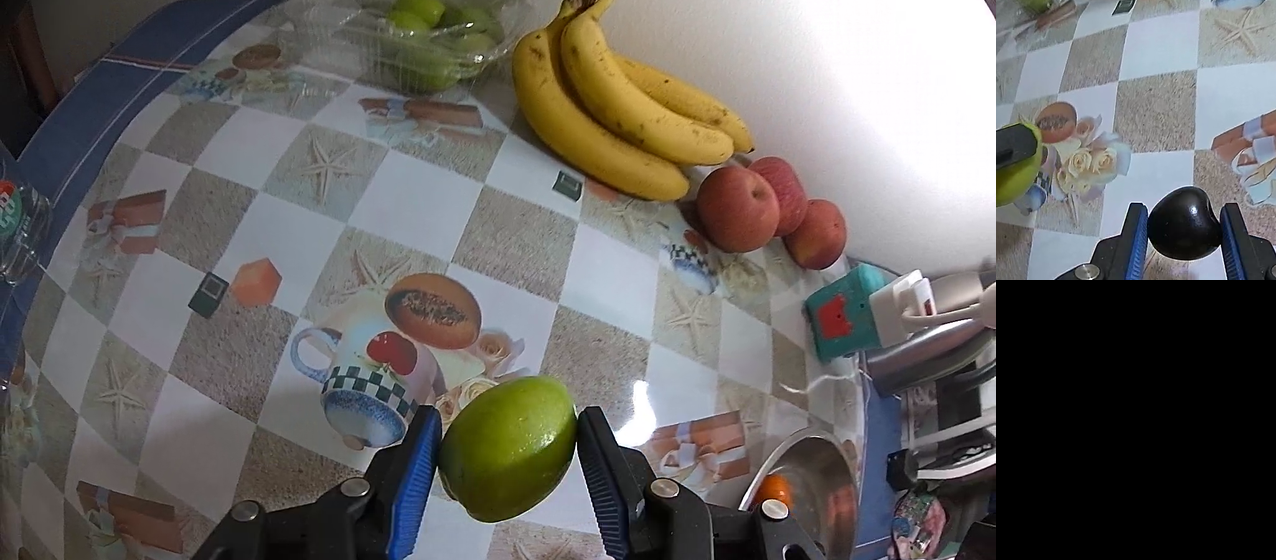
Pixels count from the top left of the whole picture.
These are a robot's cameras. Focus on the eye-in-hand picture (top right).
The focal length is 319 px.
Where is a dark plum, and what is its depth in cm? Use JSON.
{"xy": [1184, 231], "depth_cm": 11.3}
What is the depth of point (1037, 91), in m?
0.294
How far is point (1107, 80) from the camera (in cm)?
26.1
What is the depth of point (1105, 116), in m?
0.248
